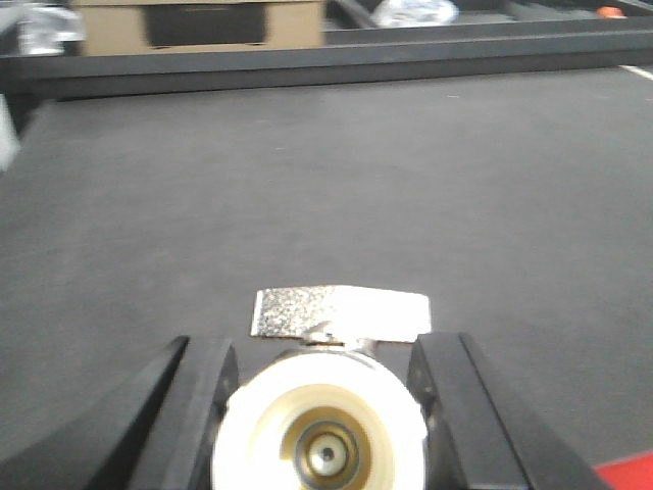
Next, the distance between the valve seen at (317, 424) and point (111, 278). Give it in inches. 21 in.
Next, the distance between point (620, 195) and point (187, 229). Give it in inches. 24 in.
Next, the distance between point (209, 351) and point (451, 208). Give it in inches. 25 in.
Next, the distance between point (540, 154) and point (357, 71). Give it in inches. 17 in.
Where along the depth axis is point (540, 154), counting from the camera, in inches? 33 in.
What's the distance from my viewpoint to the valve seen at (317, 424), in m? 0.10 m.
